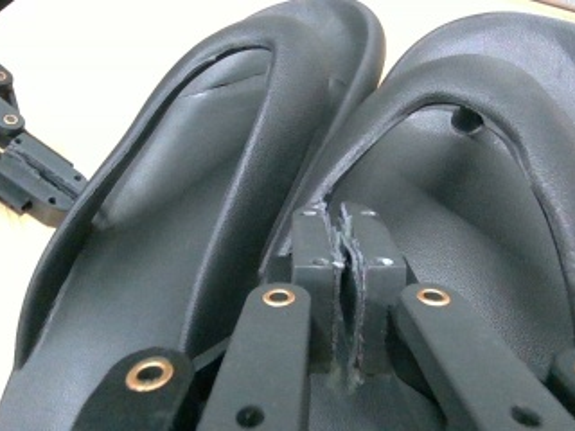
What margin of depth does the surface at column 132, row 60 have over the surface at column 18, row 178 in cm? 11.8 centimeters
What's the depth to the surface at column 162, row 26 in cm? 29.0 centimeters
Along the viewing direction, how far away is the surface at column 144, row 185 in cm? 18.4 centimeters
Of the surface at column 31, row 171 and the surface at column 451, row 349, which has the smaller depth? the surface at column 451, row 349
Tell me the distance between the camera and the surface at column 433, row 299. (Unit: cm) 7.4 centimeters
